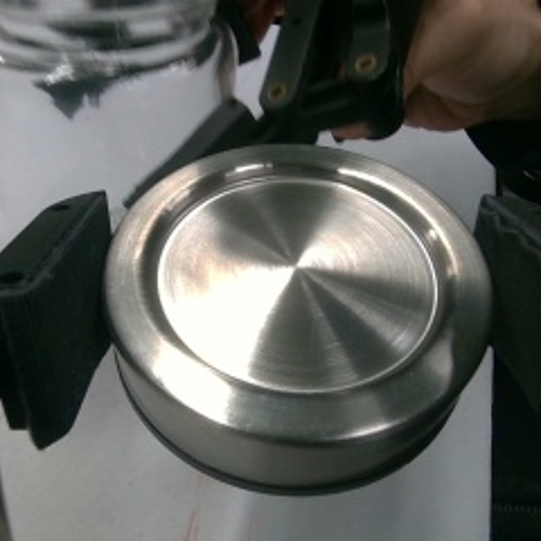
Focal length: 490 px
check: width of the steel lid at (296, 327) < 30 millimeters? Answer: Nope.
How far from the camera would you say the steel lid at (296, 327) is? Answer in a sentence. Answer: The z-distance from the camera to the steel lid at (296, 327) is 0.086 meters.
